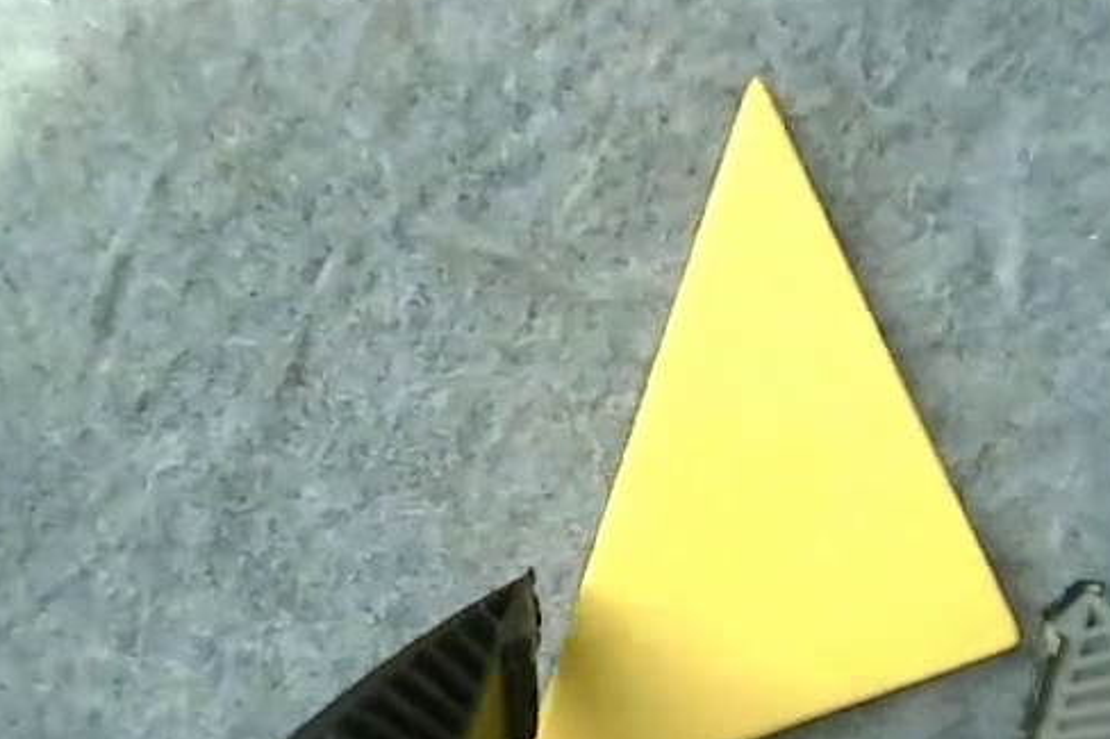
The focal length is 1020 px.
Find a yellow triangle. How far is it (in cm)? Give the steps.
Position in the image: (785, 571)
Edge pixels: (629, 446), (985, 564)
Span in the image = √((985 - 629)² + (564 - 446)²) = 375 px
True span ≈ 4.4 cm
Depth = focal length · true span / span in the image = 1020 · 4.4 / 375 = 12.0 cm
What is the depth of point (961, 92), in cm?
10.9
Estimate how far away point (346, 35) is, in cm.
11.9
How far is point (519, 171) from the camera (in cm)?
12.0
